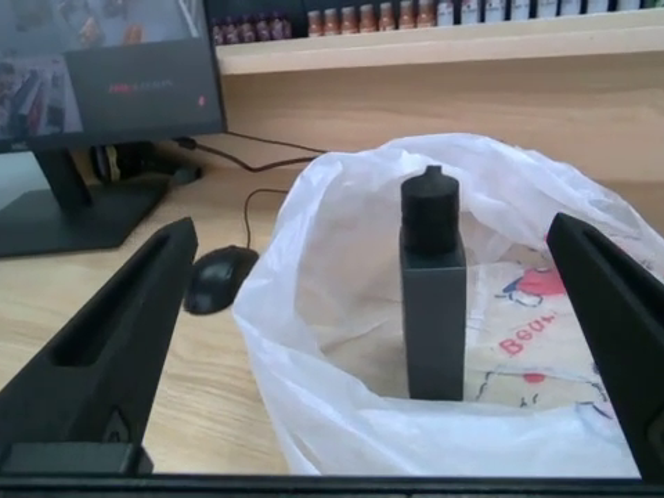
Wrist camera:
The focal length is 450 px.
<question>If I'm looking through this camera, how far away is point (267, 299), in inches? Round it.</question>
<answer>9 inches</answer>
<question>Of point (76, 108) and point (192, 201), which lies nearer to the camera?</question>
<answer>Point (76, 108)</answer>
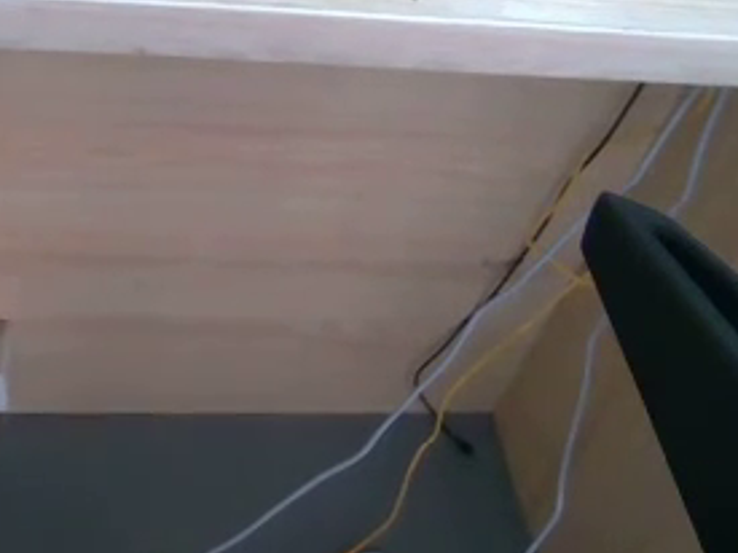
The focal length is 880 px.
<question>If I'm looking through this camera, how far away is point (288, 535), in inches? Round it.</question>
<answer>44 inches</answer>
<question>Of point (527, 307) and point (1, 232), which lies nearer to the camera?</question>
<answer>Point (1, 232)</answer>
